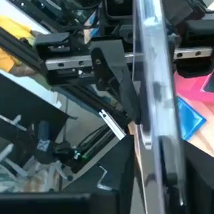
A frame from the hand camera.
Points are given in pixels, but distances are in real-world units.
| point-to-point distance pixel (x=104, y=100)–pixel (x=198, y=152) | 62 centimetres |
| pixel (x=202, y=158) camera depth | 7 centimetres |
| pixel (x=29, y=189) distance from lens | 284 centimetres |
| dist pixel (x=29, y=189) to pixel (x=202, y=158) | 310 centimetres |
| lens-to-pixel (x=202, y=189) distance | 6 centimetres |
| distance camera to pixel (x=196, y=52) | 22 centimetres |
